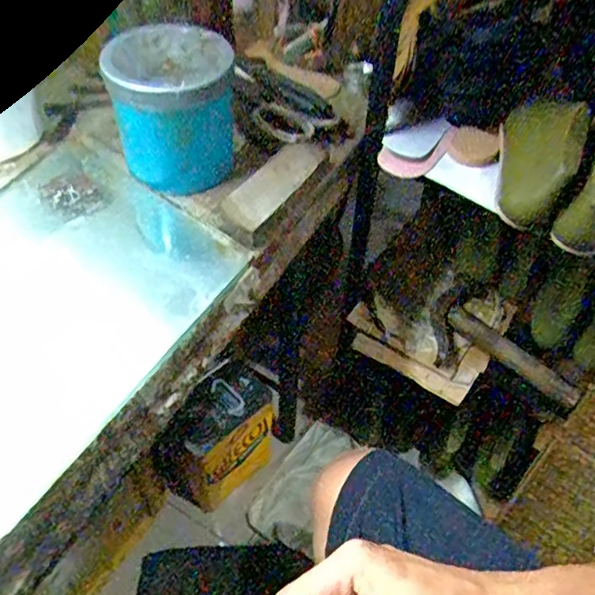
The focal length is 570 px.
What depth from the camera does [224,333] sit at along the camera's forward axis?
0.54m

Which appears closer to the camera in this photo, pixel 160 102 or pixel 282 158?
pixel 160 102

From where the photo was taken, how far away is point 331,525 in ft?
1.91

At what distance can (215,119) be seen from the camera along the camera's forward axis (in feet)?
1.83

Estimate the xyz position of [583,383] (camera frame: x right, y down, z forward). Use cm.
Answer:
(38.2, 11.5, 76.6)

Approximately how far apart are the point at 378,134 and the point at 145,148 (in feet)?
0.99

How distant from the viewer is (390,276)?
0.86 meters

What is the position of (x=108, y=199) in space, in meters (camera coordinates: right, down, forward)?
(-0.192, -0.100, 0.584)

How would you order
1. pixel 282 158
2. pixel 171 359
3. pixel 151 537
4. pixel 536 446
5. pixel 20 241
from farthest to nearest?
pixel 151 537 → pixel 536 446 → pixel 282 158 → pixel 20 241 → pixel 171 359

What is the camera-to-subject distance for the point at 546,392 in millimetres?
796

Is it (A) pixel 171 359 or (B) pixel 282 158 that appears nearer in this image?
(A) pixel 171 359

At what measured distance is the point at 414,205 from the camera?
84.1cm

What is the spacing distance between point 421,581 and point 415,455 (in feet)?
2.51

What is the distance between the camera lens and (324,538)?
58.6 cm

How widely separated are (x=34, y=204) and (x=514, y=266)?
61.3cm

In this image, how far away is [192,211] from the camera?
581 millimetres

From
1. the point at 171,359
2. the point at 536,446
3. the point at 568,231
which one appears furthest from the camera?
the point at 536,446

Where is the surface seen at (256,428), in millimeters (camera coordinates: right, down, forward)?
(-69, 217, 954)

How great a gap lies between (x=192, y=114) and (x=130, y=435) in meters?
0.29

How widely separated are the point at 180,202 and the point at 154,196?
0.089ft

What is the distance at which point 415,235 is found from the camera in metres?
0.87

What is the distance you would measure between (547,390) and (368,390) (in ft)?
1.04

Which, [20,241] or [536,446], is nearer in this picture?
[20,241]
